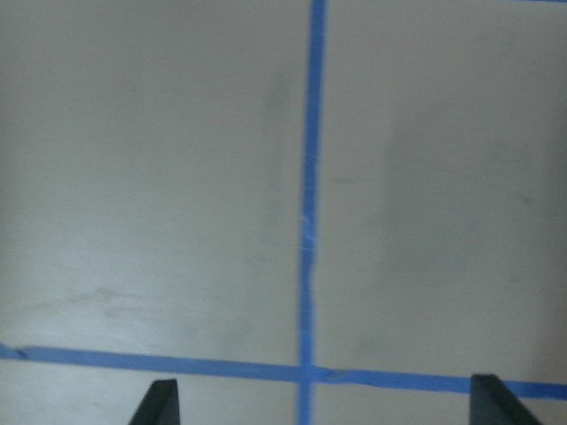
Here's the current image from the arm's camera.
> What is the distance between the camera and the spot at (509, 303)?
roughly 28.8 centimeters
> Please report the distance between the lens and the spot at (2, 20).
roughly 30.0 centimeters
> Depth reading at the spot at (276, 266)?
roughly 29.4 centimeters
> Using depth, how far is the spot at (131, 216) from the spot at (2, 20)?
roughly 14.8 centimeters
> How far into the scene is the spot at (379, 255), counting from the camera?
roughly 29.1 centimeters
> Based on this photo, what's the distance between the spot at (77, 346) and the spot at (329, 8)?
roughly 26.1 centimeters
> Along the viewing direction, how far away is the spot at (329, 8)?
roughly 29.0 centimeters
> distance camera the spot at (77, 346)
roughly 30.1 centimeters
